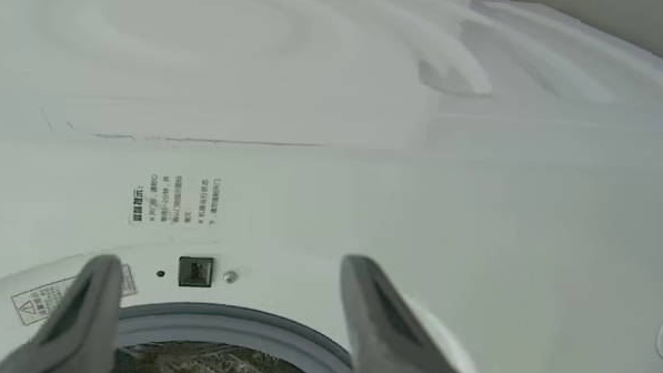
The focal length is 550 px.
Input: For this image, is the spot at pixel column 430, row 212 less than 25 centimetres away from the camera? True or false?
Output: false
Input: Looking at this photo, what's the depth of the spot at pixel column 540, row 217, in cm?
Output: The depth is 36.0 centimetres.
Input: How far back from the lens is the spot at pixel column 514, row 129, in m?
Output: Somewhere near 0.377 metres.
